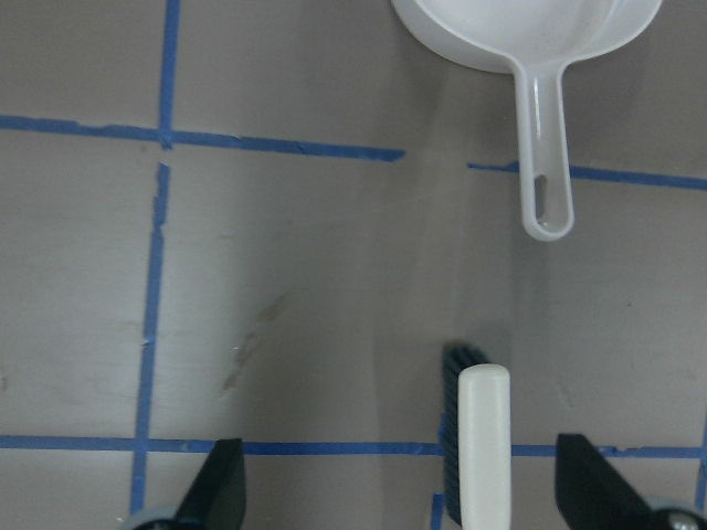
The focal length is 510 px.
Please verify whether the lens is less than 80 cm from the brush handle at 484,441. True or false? true
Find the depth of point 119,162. It's 38.4 cm away.
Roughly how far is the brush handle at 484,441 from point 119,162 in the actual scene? Roughly 33.9 cm in a straight line.
